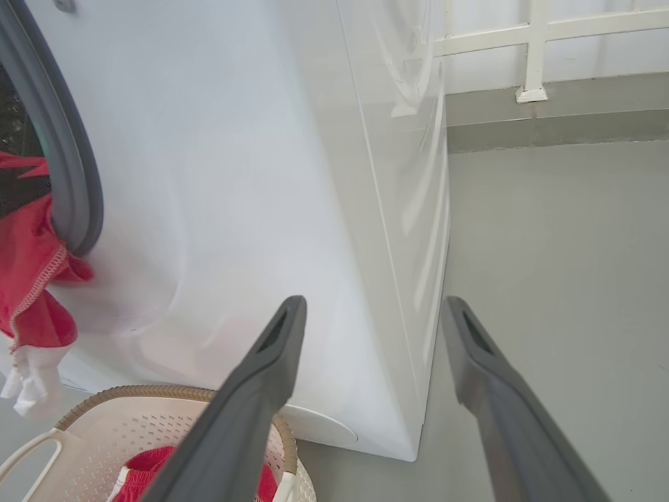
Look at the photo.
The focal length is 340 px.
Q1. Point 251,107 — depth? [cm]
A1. 13.7

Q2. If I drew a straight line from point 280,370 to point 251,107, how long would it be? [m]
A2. 0.101

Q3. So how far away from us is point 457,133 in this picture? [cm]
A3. 94.4

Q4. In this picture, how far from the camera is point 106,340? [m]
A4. 0.359

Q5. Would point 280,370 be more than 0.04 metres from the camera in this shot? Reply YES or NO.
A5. YES

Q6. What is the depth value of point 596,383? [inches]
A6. 15.4

